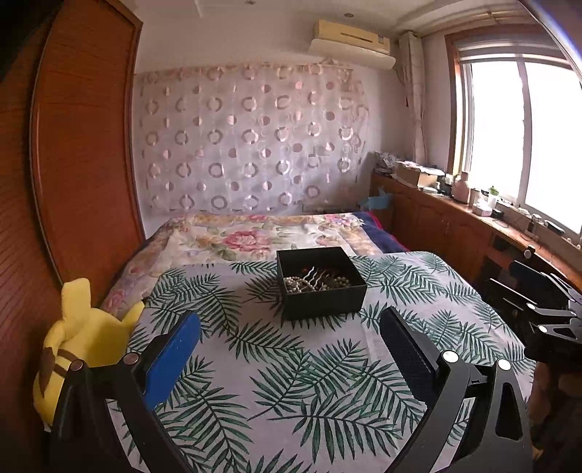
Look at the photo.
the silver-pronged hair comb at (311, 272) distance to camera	41.1 centimetres
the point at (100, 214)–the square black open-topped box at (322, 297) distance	102.0 centimetres
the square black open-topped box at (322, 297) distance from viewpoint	31.9 centimetres
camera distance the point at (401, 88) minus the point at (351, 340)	150.7 centimetres
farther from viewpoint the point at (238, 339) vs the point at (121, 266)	the point at (121, 266)
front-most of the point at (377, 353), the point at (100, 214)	the point at (377, 353)
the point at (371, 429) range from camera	17.5 centimetres
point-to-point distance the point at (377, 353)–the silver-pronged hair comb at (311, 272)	19.0 centimetres
